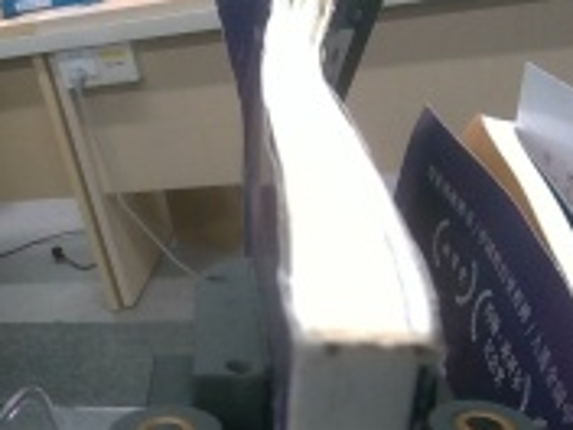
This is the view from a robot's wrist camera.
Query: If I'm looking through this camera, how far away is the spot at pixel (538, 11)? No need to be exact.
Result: 134 centimeters
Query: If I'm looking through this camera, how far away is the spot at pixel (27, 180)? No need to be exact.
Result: 164 centimeters
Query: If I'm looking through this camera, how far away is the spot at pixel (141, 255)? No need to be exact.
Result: 185 centimeters
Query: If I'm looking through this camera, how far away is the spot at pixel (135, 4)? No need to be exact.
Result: 142 centimeters
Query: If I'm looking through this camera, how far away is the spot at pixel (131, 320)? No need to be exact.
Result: 172 centimeters
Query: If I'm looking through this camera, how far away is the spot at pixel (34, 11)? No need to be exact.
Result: 153 centimeters
